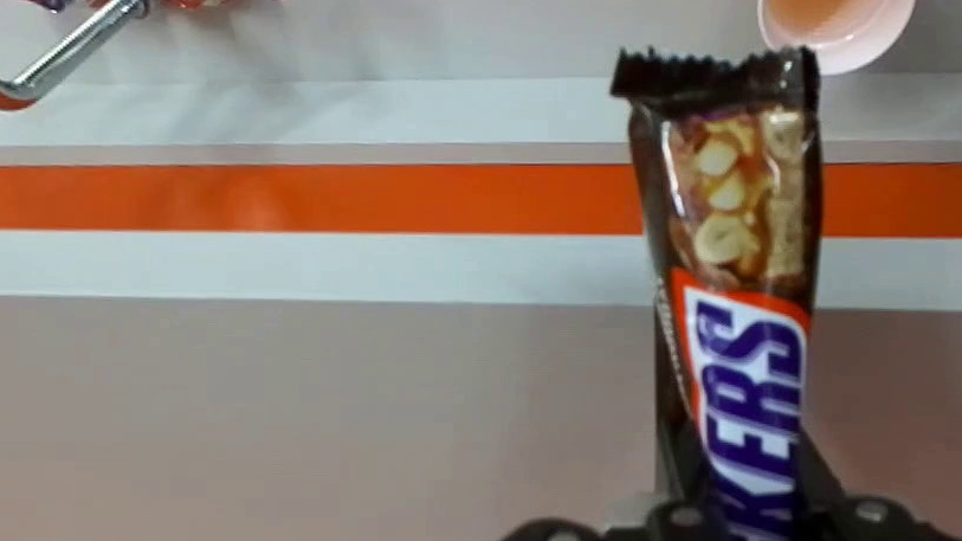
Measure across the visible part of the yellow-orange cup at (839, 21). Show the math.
Physical size: about 9.1 cm
Edge pixels: (759, 21), (908, 21)
Apparent size = 908 - 759 = 149 px
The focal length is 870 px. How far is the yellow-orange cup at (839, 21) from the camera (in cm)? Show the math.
Distance from the camera = focal length * physical size / apparent size = 870 * 9.1 / 149 = 53.1 cm
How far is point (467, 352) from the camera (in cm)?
21.3
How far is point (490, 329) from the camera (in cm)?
20.8
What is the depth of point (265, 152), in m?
0.652
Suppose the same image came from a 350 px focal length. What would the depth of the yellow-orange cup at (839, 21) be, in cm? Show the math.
Distance from the camera = focal length * physical size / apparent size = 350 * 9.1 / 149 = 21.4 cm
